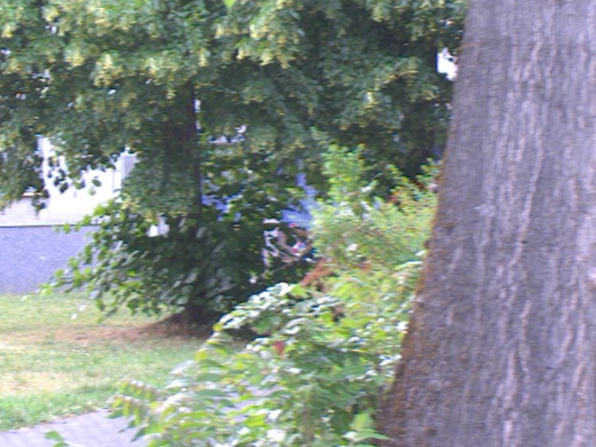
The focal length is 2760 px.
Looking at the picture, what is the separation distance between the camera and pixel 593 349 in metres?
6.84

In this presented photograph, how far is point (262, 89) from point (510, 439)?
1556 centimetres

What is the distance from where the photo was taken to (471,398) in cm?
686

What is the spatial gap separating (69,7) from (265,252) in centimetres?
313

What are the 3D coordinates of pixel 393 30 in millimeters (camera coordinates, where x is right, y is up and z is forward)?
(778, 1576, 22731)

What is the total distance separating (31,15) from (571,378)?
15717mm

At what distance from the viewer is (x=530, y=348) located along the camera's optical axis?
6778mm

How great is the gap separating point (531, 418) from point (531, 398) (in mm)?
49

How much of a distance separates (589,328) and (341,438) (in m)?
0.89

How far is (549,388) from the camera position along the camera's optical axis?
6.78 m

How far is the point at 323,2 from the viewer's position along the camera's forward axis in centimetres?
2183

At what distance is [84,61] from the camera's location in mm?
22968

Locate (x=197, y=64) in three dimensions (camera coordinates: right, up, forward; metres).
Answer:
(-0.78, 1.24, 21.59)

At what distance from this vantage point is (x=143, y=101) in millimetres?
22298

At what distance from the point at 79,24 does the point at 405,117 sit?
2.75 metres

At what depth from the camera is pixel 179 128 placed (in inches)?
896

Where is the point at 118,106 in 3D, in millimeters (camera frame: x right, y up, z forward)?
(-1463, 955, 22527)

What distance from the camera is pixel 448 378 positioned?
6.91 m
